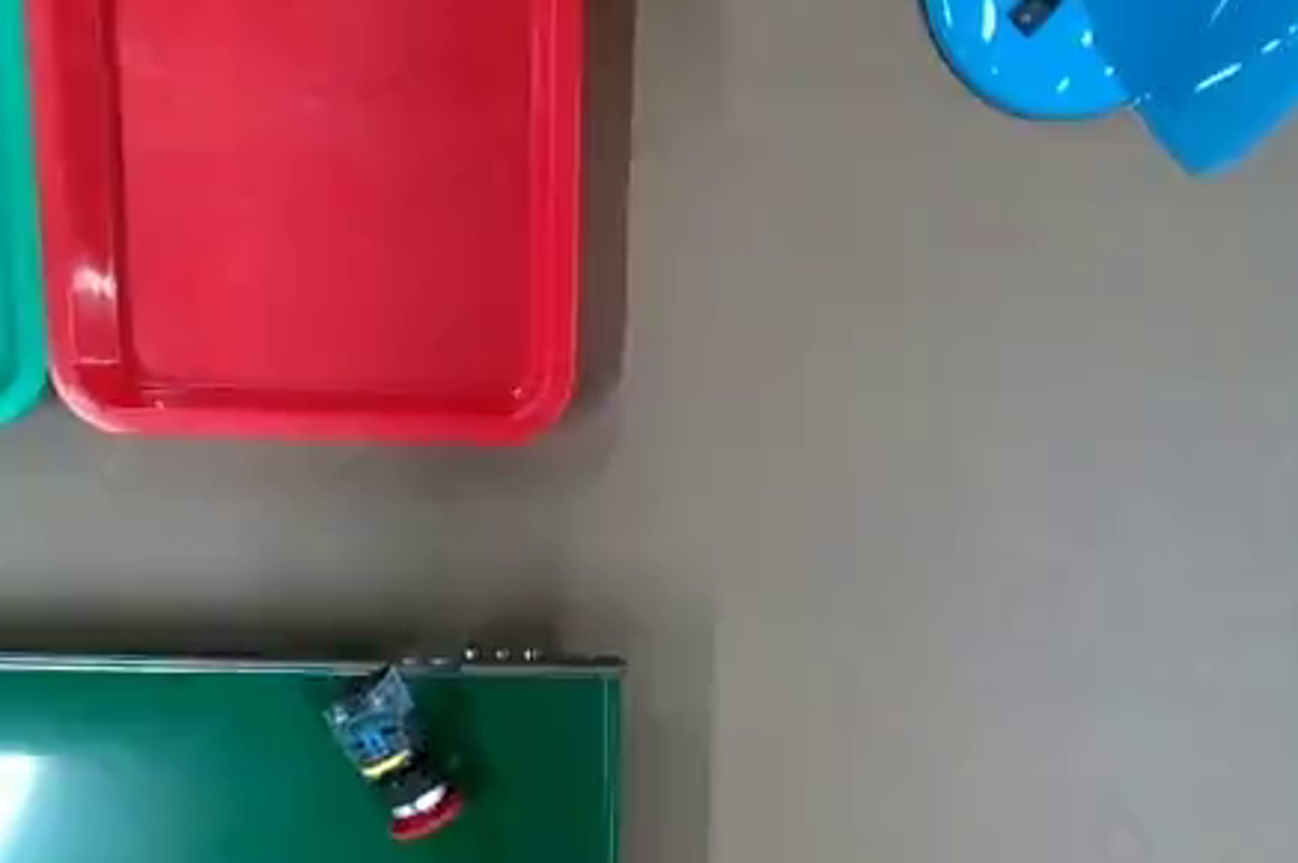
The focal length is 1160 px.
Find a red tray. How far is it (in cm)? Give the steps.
Pixel: (305, 81)
Edge pixels: (40, 159), (579, 159)
Span in pixels = 579 - 40 = 539 px
Actual span ~ 26.0 cm
Depth = focal length * actual span / span in pixels = 1160 * 26.0 / 539 = 56.0 cm
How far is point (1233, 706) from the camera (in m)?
0.63
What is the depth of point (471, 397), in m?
0.60
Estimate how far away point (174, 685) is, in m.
0.56
